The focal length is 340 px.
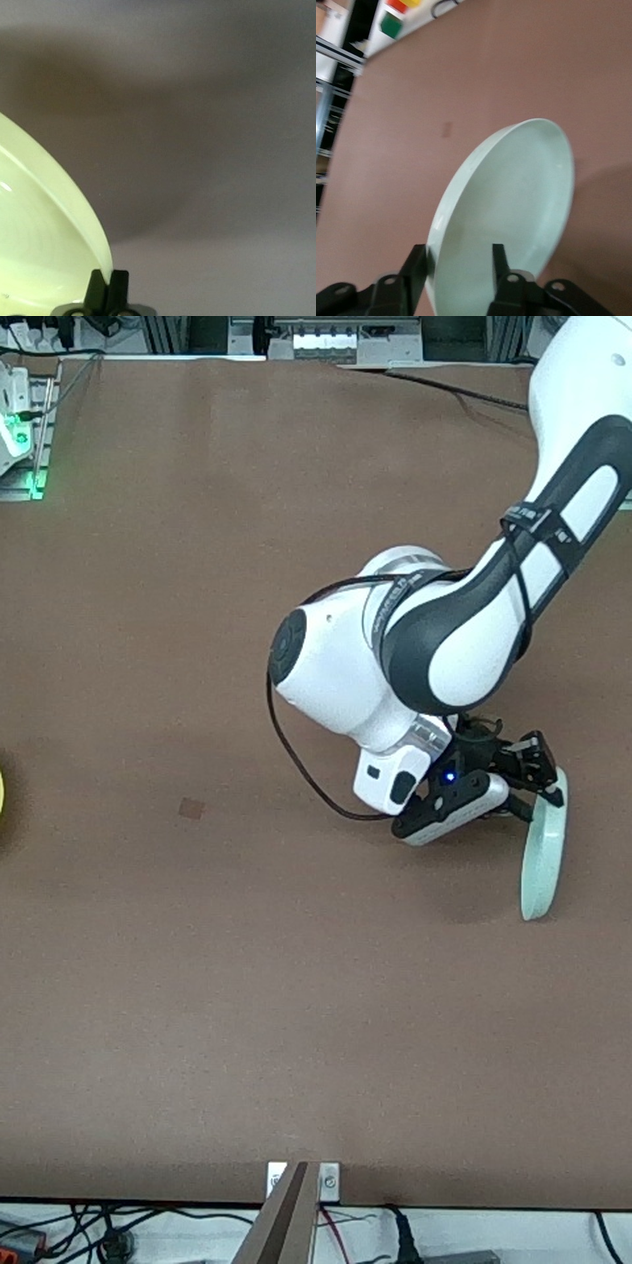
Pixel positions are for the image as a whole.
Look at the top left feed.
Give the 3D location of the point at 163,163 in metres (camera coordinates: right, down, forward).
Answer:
(0.004, 0.004, 0.242)

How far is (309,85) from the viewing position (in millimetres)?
205

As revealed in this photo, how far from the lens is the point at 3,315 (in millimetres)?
191

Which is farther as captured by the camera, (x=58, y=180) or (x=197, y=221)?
(x=197, y=221)

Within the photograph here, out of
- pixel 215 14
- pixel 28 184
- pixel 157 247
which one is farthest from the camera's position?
pixel 157 247

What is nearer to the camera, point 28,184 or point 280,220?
point 28,184

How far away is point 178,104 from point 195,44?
0.037 m

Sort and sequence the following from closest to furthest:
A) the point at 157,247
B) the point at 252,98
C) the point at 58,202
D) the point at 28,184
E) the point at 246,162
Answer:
the point at 58,202
the point at 28,184
the point at 252,98
the point at 246,162
the point at 157,247

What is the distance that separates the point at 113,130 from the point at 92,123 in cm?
1.4

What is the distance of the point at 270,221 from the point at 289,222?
14mm

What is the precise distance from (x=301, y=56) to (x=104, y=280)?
0.517ft

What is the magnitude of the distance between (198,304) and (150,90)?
0.727 ft

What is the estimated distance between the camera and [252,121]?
0.220m

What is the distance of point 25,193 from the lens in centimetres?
15.1

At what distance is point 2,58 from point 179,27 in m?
0.110

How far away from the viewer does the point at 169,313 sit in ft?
1.124

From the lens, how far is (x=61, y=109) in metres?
0.224

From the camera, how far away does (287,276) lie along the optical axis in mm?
297

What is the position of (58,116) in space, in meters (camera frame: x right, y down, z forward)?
(-0.067, -0.028, 0.227)

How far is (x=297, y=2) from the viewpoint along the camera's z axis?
0.594 feet

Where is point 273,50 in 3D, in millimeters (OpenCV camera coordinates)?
(64, -60, 195)

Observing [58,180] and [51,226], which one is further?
[51,226]

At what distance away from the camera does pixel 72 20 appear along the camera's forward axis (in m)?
0.193
